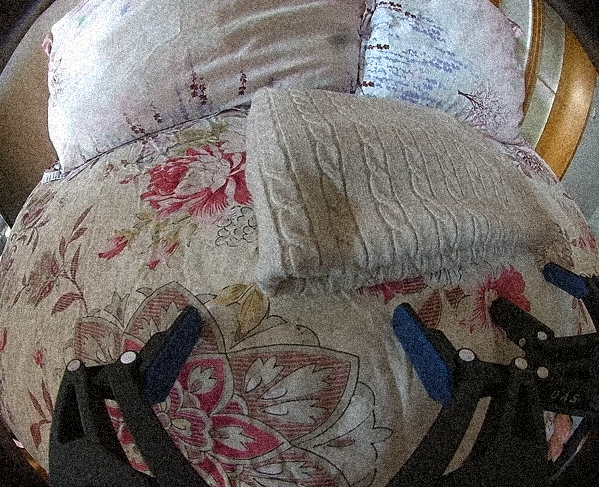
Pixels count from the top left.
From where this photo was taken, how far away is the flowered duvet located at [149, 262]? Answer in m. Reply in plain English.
It's 0.134m away.
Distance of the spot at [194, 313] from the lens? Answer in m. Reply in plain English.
Around 0.104m.
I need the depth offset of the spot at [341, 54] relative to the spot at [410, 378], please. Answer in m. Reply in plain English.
By about 0.144m.
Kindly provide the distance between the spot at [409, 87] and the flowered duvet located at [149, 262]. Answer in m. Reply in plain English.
Around 0.372m.
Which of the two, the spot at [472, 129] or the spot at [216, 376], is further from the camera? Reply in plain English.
The more distant is the spot at [472, 129].
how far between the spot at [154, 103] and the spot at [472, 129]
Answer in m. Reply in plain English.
roughly 0.388m
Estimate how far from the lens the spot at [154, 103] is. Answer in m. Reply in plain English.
About 0.206m.
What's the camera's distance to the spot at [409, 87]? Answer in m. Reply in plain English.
Looks like 0.246m.
